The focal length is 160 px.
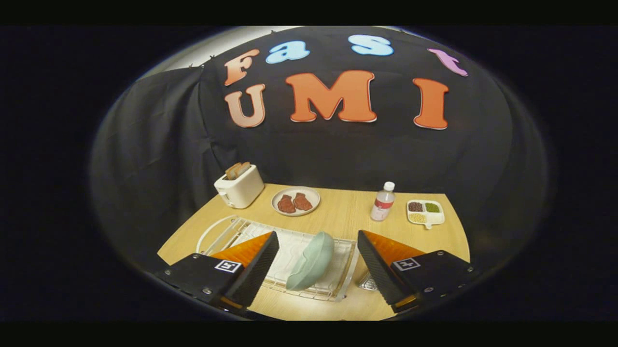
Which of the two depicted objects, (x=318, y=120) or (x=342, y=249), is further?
(x=318, y=120)

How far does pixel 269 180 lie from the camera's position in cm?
81.5

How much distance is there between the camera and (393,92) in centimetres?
42.8

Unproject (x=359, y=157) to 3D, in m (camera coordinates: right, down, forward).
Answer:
(0.184, -0.101, 0.605)

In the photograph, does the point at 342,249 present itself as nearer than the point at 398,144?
Yes

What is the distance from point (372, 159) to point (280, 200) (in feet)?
1.337

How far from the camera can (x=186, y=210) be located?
77.1cm

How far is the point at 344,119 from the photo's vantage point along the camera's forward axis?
1.778ft

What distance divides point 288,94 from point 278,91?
0.167 feet

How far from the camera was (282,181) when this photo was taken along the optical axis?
78.7 centimetres

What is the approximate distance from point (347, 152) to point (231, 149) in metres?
0.634

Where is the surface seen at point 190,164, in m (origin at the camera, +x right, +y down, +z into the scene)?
(-0.756, -0.109, 0.761)

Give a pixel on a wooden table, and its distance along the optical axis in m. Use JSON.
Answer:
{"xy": [338, 211], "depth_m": 0.541}

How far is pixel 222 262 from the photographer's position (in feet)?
0.245

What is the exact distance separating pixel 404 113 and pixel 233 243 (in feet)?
2.555

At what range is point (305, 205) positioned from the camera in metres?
0.571

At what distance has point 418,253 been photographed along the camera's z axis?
8.7 centimetres

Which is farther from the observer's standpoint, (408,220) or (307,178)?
(307,178)
